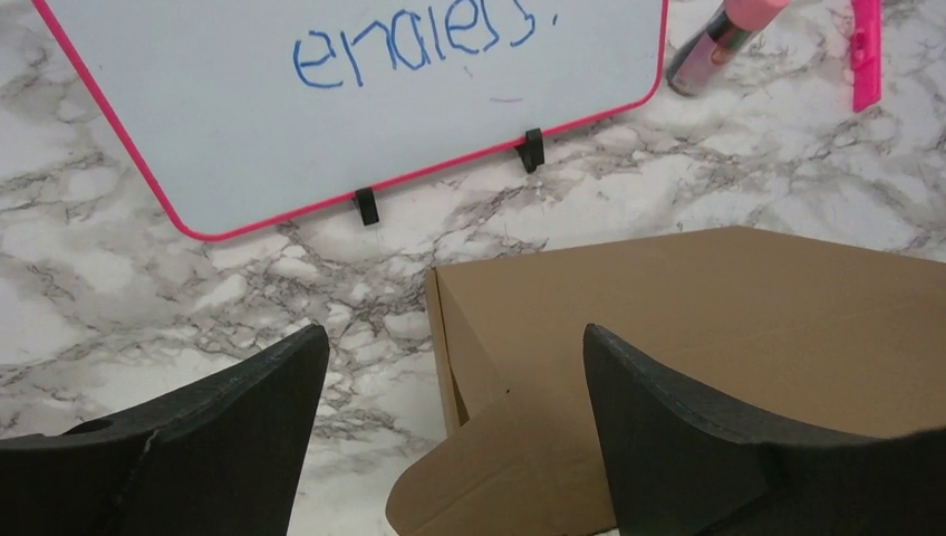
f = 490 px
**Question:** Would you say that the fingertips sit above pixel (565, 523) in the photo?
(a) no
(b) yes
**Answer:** b

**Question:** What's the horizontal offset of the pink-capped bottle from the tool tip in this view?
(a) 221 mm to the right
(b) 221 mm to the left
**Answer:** a

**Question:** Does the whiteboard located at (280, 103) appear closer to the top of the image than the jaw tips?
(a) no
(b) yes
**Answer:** b

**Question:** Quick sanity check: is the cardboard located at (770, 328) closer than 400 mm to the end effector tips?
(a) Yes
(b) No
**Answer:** a

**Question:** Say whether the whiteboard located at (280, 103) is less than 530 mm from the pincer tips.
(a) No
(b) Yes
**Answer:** b

